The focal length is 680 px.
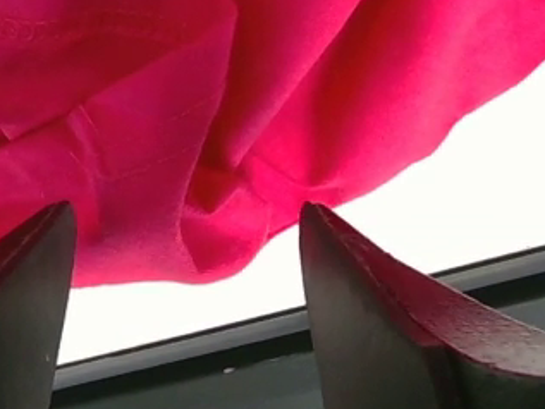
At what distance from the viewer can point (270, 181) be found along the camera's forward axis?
0.642 feet

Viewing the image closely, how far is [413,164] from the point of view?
0.636ft

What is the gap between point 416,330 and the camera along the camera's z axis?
0.083m

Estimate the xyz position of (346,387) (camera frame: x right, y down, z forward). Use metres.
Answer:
(0.011, 0.028, 0.108)

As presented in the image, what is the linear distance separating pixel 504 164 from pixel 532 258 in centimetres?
6.8

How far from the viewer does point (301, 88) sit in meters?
0.173

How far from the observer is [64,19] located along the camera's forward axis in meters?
0.138

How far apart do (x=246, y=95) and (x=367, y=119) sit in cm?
3.5

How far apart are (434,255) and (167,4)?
0.508ft

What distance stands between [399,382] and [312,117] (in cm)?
10.7

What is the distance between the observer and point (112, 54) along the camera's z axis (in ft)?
0.473

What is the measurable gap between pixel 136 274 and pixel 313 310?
0.060 metres

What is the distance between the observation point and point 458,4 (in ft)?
0.472

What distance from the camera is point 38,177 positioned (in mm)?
169

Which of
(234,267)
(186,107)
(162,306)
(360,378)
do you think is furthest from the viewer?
(162,306)

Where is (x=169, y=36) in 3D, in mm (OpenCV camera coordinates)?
(-22, -36, 143)

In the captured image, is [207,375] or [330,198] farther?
[207,375]

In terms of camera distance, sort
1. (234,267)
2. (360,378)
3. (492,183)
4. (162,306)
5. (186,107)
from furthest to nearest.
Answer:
1. (162,306)
2. (492,183)
3. (234,267)
4. (186,107)
5. (360,378)

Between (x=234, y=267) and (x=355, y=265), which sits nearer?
(x=355, y=265)

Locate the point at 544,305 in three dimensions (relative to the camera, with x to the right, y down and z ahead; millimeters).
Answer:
(110, 40, 295)

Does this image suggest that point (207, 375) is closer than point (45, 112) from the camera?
No

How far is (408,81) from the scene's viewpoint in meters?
0.160

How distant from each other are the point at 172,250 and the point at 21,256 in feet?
0.198
